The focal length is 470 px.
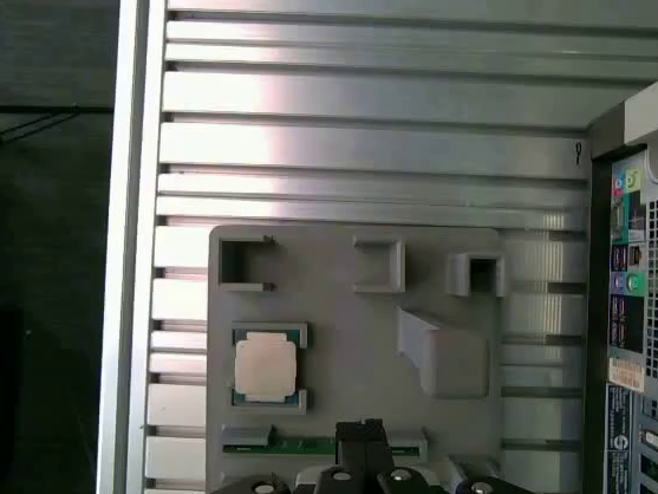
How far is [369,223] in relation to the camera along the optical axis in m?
0.358

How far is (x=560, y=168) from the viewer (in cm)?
35.7

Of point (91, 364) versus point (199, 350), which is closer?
point (199, 350)

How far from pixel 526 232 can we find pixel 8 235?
1.324m

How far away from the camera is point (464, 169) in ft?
1.176

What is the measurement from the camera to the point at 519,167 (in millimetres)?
358

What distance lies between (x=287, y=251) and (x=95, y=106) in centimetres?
104.2

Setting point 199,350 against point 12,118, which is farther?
point 12,118

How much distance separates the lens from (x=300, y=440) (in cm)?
33.4

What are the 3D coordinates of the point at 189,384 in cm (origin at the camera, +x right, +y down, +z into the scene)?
(-10.6, 10.4, 35.3)

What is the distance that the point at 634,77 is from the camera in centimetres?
36.0

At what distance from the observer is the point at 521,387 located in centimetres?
34.9

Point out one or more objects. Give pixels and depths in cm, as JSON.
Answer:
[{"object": "cpu", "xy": [267, 366], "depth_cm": 33.0}, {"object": "tray", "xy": [347, 349], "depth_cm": 34.5}]

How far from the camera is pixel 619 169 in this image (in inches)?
12.94

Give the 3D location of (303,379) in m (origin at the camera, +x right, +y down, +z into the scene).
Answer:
(-0.019, 0.098, 0.344)

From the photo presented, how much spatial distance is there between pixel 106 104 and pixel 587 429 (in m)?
1.311

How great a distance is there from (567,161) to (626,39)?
0.107 meters

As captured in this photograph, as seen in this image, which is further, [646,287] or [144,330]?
[144,330]
